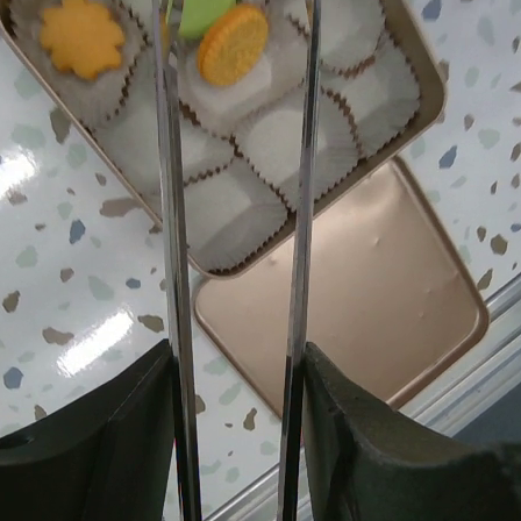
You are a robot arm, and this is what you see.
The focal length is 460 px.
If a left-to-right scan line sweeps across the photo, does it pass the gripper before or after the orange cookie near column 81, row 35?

After.

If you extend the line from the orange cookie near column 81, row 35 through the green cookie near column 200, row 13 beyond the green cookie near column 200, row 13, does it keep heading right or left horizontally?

Right.

